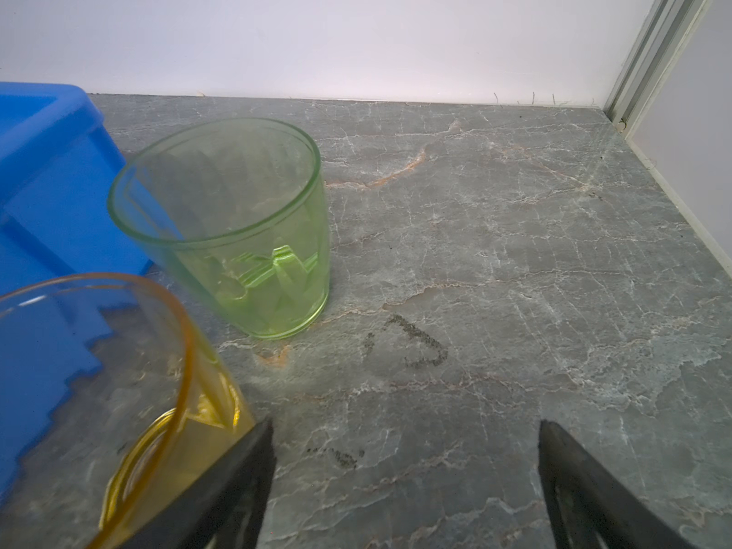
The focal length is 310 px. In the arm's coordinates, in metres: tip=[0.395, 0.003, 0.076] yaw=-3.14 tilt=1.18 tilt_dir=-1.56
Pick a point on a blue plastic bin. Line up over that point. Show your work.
Blue plastic bin: pixel (42, 158)
Spot straight below the gripper: (403, 478)
Error right in the image ≈ -0.164 m
Error up in the image ≈ 0.102 m
Image right, in the arm's axes = (cos(yaw), sin(yaw)) = (cos(-3.14), sin(-3.14)) = (-1.000, -0.002)
Image up, in the arm's axes = (-sin(yaw), cos(yaw)) = (0.002, -1.000)
Move = error right · image right + error up · image up = -0.164 · (-1.000, -0.002) + 0.102 · (0.002, -1.000) = (0.164, -0.102) m
New position = tip + move = (0.395, 0.003) + (0.164, -0.102) = (0.559, -0.099) m
Length of the move = √(0.164² + (-0.102)²) = 0.193 m
Lined up already (within 0.02 m)? 0.193 ≥ 0.02, so no
